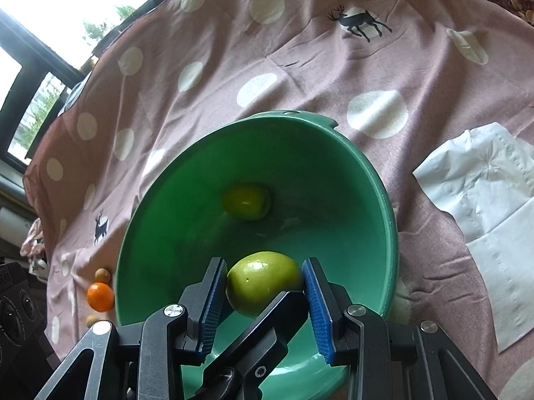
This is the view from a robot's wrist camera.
Q: To carry the green fruit at (245, 201) over to the orange at (99, 293), should the arm head toward the left side of the frame?
A: Yes.
Q: Trimming the picture from its left side, which would disappear sooner: the orange at (99, 293) or the green fruit at (245, 201)?
A: The orange.
